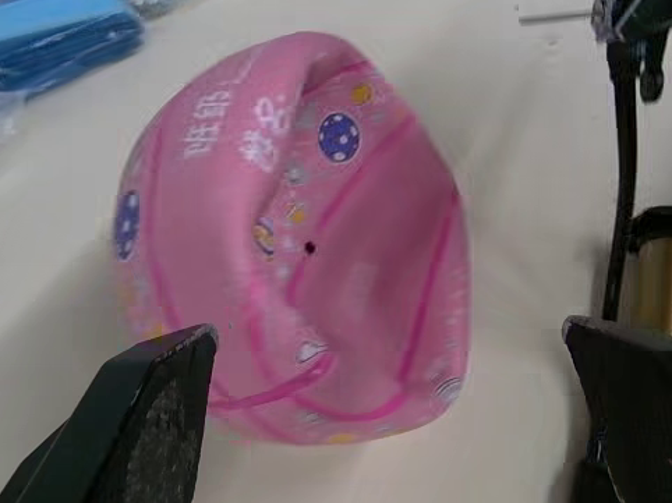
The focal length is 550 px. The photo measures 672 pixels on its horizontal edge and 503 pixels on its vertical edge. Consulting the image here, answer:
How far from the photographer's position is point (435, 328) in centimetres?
22.6

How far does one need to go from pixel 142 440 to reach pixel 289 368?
0.278 feet

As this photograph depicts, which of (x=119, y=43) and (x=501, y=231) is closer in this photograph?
(x=501, y=231)

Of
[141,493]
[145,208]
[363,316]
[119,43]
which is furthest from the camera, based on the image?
[119,43]

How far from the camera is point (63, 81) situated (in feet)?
1.494

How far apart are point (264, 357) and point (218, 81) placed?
0.097 m

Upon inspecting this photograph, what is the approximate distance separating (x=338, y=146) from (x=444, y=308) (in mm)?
82

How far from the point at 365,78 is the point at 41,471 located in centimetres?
20.2

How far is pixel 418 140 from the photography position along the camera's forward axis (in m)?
0.245

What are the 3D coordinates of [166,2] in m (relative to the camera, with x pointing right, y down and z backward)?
(-0.165, -0.242, -0.543)

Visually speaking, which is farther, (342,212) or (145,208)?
(342,212)

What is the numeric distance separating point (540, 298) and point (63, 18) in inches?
16.49

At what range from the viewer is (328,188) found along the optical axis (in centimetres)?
23.7

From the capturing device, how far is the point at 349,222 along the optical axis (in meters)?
0.242

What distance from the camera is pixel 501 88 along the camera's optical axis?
1.271 ft

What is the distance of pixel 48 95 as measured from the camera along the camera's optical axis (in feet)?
1.472

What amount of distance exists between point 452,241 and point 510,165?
11.0 cm

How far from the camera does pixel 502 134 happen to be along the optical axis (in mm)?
350

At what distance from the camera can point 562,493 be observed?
198 millimetres

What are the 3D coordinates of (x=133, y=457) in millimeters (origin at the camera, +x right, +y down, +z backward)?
(-24, 24, -62)

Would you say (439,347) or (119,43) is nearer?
(439,347)

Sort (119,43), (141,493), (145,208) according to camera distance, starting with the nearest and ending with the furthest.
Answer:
(141,493) → (145,208) → (119,43)

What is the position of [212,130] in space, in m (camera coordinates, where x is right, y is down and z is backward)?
(-0.038, -0.037, -0.171)
